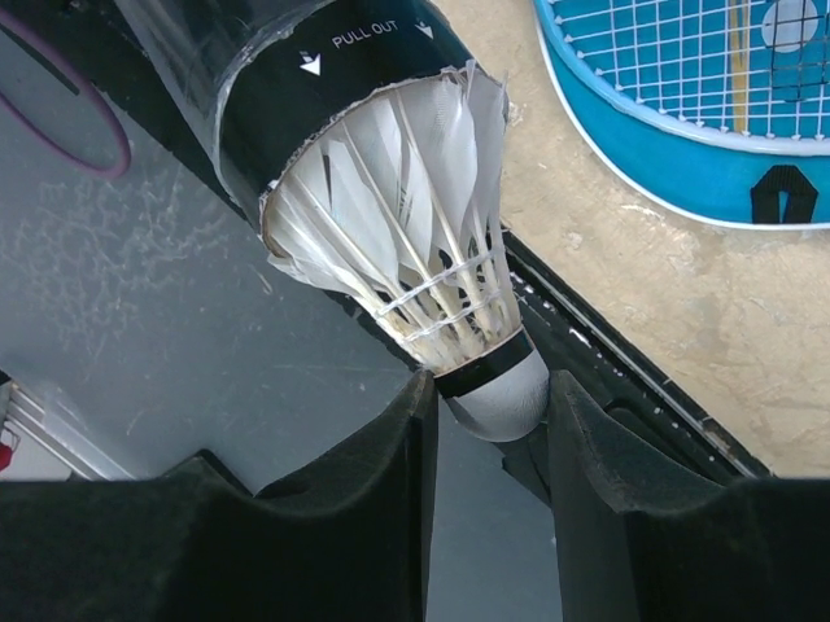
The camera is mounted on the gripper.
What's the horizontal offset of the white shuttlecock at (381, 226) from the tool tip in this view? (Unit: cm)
left: 2.3 centimetres
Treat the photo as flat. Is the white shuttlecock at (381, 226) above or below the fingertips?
above
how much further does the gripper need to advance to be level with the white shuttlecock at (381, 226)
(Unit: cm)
about 0.7 centimetres
